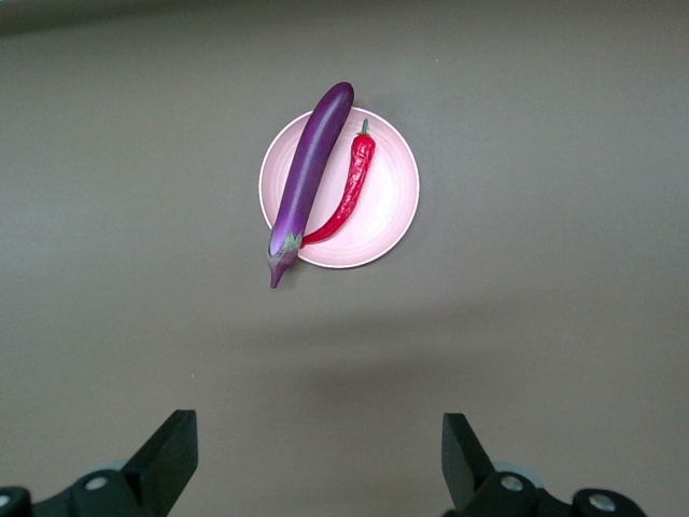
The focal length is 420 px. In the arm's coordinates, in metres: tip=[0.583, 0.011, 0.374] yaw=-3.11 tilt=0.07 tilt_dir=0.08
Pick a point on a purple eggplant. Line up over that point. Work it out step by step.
Purple eggplant: at (326, 121)
Where the gripper would land: (359, 284)
Offset right in the picture ≈ -0.033 m
Offset up in the picture ≈ 0.196 m
Picture right, in the arm's axes = (cos(yaw), sin(yaw)) = (cos(-3.11), sin(-3.11)) = (-1.000, -0.032)
Picture up, in the arm's axes = (-sin(yaw), cos(yaw)) = (0.032, -1.000)
Move = offset right * picture right + offset up * picture up = -0.033 * (-1.000, -0.032) + 0.196 * (0.032, -1.000) = (0.039, -0.195) m
New position = tip + move = (0.583, 0.011) + (0.039, -0.195) = (0.622, -0.184) m
Distance to move = sqrt(0.039^2 + (-0.195)^2) = 0.199 m
Lined up to begin with (within 0.02 m)? 0.199 >= 0.02, so no
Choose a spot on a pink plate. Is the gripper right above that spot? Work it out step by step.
Pink plate: at (379, 221)
Where the gripper would land: (359, 284)
Offset right in the picture ≈ 0.027 m
Offset up in the picture ≈ 0.081 m
Picture right, in the arm's axes = (cos(yaw), sin(yaw)) = (cos(-3.11), sin(-3.11)) = (-1.000, -0.032)
Picture up, in the arm's axes = (-sin(yaw), cos(yaw)) = (0.032, -1.000)
Move = offset right * picture right + offset up * picture up = 0.027 * (-1.000, -0.032) + 0.081 * (0.032, -1.000) = (-0.024, -0.082) m
New position = tip + move = (0.583, 0.011) + (-0.024, -0.082) = (0.559, -0.071) m
Distance to move = sqrt((-0.024)^2 + (-0.082)^2) = 0.085 m
Lined up (within 0.02 m)? 0.085 >= 0.02, so no
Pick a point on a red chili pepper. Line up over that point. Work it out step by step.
Red chili pepper: at (364, 144)
Where the gripper would land: (359, 284)
Offset right in the picture ≈ 0.009 m
Offset up in the picture ≈ 0.173 m
Picture right, in the arm's axes = (cos(yaw), sin(yaw)) = (cos(-3.11), sin(-3.11)) = (-1.000, -0.032)
Picture up, in the arm's axes = (-sin(yaw), cos(yaw)) = (0.032, -1.000)
Move = offset right * picture right + offset up * picture up = 0.009 * (-1.000, -0.032) + 0.173 * (0.032, -1.000) = (-0.003, -0.173) m
New position = tip + move = (0.583, 0.011) + (-0.003, -0.173) = (0.580, -0.162) m
Distance to move = sqrt((-0.003)^2 + (-0.173)^2) = 0.173 m
Lined up to begin with (within 0.02 m)? 0.173 >= 0.02, so no
